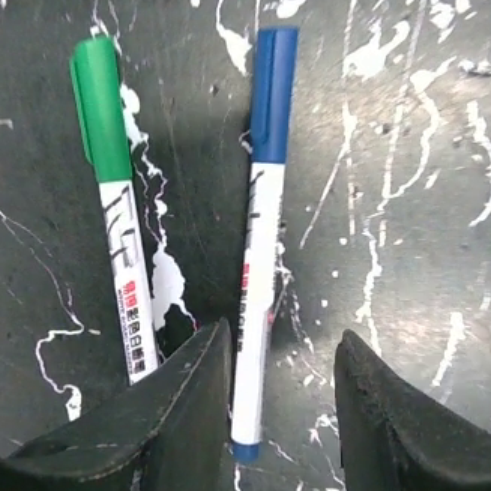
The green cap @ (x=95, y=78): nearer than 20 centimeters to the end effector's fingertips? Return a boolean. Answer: true
